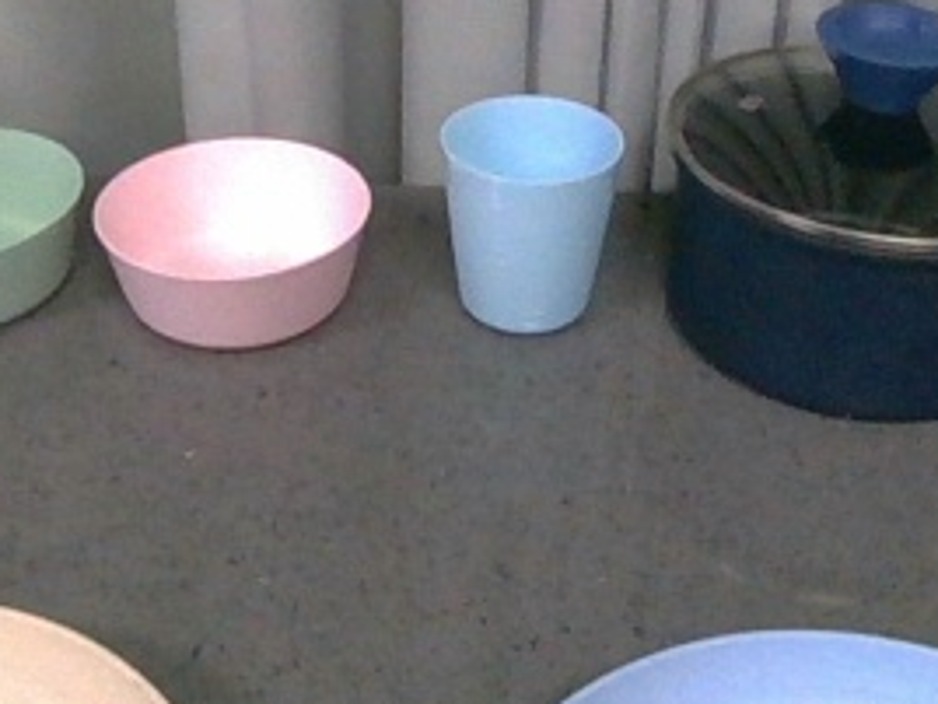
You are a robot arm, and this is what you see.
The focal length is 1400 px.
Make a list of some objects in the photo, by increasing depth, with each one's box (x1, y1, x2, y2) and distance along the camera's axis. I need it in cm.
1. blue cup: [441, 95, 623, 333]; 61.5 cm
2. pink bowl: [94, 137, 371, 350]; 63.4 cm

